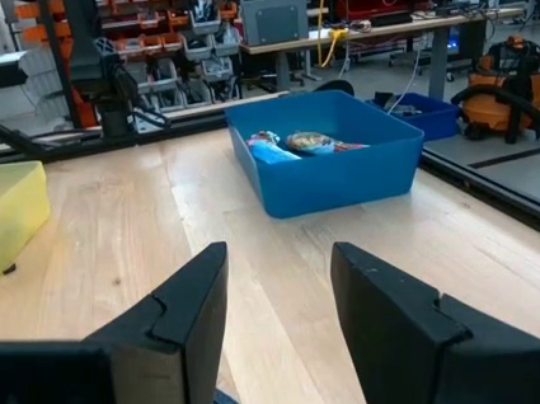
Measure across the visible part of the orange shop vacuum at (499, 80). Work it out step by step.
True size: about 57.3 cm
Edges: (491, 46), (515, 141)
Size in the image = sqrt((515 - 491)^2 + (141 - 46)^2) = 98 px
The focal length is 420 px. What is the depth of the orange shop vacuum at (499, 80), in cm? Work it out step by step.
Distance from the camera = focal length * true size / size in the image = 420 * 57.3 / 98 = 245.6 cm
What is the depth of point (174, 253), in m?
0.42
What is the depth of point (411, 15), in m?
2.67
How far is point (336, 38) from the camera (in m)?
2.25
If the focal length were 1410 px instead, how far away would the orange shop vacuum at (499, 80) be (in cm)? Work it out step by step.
Distance from the camera = focal length * true size / size in the image = 1410 * 57.3 / 98 = 824.4 cm
